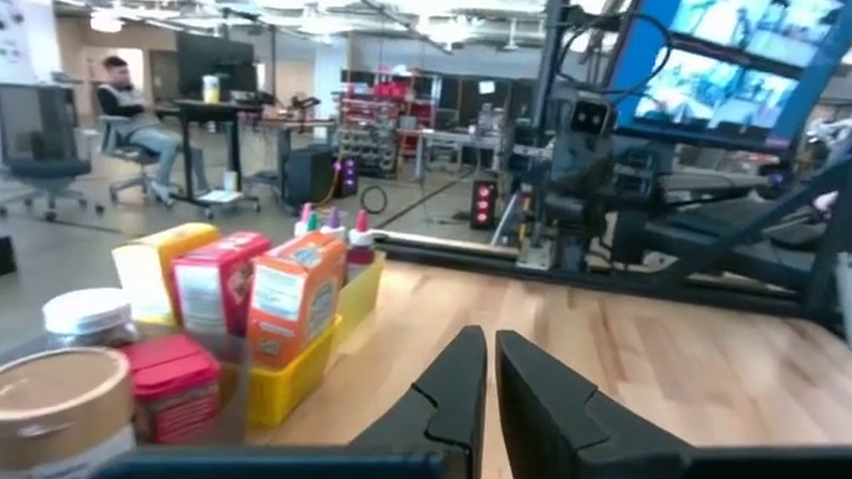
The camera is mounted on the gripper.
- In physical terms, which is narrower: the orange box @ column 301, row 268 or the white cap @ column 85, row 310?
= white cap
- Which way across the photo must the white cap @ column 85, row 310 be dragged so that it reaches the yellow tray @ column 282, row 387? Answer right or left.
= right
- Should the white cap @ column 85, row 310 go down or up in the frame in order to reach the yellow tray @ column 282, row 387?
= down
